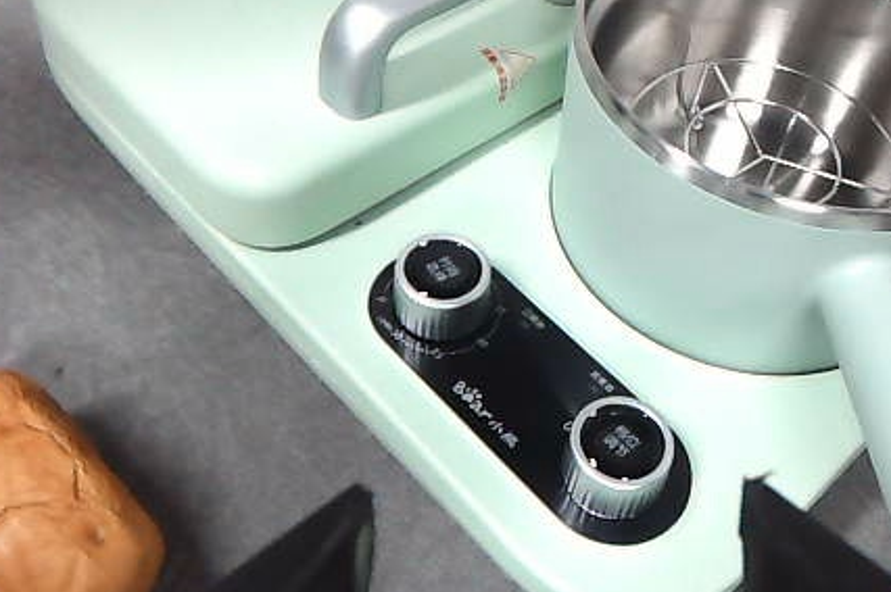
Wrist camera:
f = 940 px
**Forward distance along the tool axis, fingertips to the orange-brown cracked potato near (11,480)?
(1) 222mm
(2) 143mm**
2

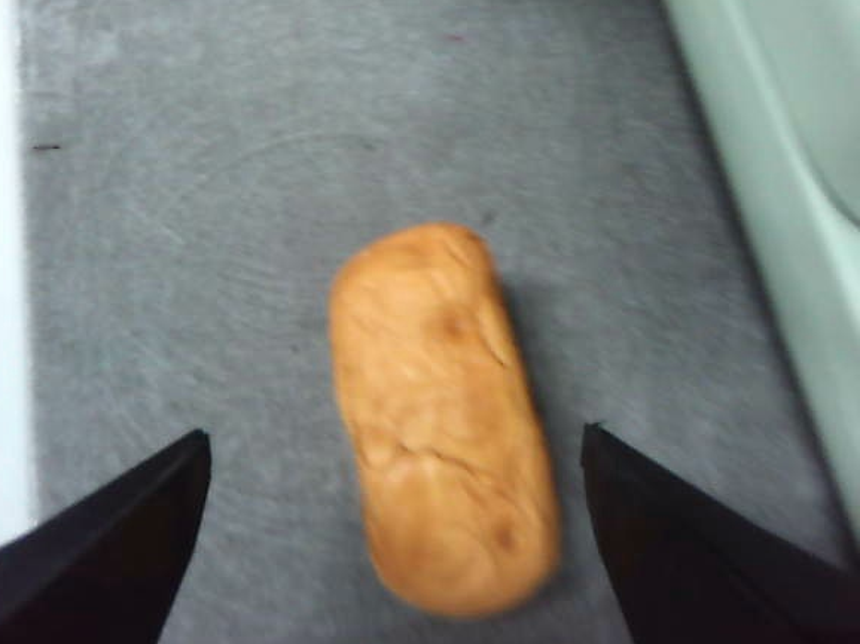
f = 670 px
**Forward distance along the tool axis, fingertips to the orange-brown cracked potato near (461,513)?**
15mm

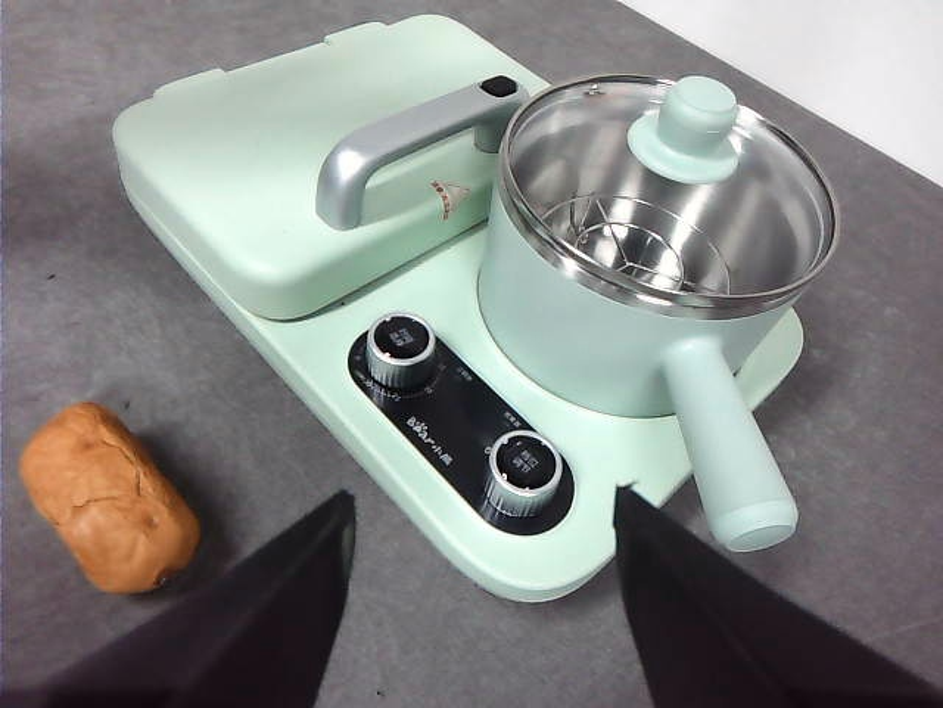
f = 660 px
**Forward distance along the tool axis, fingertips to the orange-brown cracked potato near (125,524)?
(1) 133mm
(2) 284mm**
1

